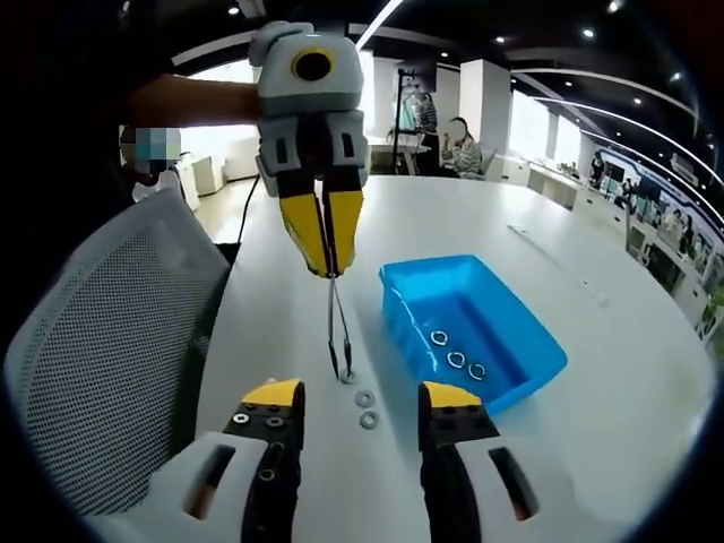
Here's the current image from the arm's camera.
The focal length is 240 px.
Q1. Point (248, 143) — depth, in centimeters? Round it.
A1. Approximately 349 cm

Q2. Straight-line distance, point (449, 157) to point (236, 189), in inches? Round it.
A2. Approximately 133 in

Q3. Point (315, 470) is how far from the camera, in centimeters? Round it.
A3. Approximately 12 cm

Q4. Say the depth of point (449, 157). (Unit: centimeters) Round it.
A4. Approximately 207 cm

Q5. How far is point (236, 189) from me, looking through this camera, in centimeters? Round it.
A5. Approximately 351 cm

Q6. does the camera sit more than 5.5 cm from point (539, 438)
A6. Yes

